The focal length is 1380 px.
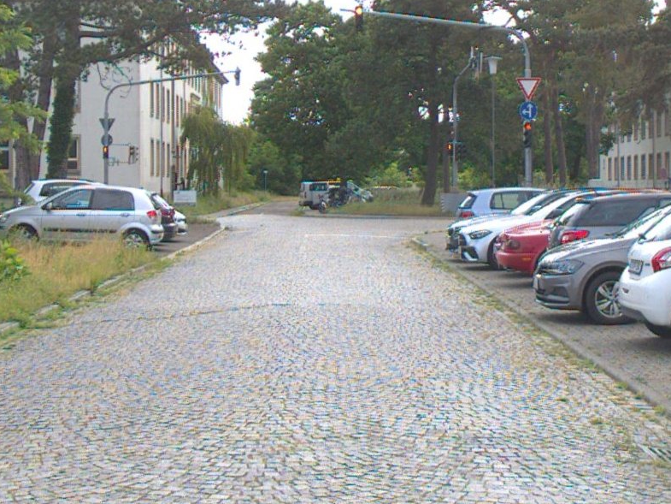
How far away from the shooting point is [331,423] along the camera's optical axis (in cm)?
908

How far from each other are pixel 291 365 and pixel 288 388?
4.48 ft

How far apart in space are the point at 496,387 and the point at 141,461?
3.64 meters

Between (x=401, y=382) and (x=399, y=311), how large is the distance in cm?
633

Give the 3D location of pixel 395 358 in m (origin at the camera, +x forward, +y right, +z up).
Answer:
(12.50, 0.54, -0.91)

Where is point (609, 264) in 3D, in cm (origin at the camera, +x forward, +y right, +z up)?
(1638, 327, -14)

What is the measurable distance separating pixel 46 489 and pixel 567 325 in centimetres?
959

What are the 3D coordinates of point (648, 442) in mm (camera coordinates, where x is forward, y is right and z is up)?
(8917, 2013, -1166)

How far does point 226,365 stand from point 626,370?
3486mm

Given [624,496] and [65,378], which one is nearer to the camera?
[624,496]

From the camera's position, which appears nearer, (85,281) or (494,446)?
(494,446)

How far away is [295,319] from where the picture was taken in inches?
621

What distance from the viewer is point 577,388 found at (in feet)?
36.4

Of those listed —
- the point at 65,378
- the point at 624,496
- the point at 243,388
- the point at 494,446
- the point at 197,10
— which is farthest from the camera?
the point at 197,10

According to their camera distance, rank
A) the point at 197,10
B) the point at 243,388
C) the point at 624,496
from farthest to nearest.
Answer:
the point at 197,10 > the point at 243,388 > the point at 624,496

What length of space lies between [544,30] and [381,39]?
11.1m

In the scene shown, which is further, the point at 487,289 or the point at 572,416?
the point at 487,289

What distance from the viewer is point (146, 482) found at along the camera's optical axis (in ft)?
23.9

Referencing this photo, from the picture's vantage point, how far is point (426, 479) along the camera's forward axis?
24.5 feet

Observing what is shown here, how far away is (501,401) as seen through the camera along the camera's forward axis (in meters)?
10.1

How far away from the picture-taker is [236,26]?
158ft

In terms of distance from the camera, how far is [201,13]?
49.6 meters

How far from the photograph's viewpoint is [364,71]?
7457 centimetres
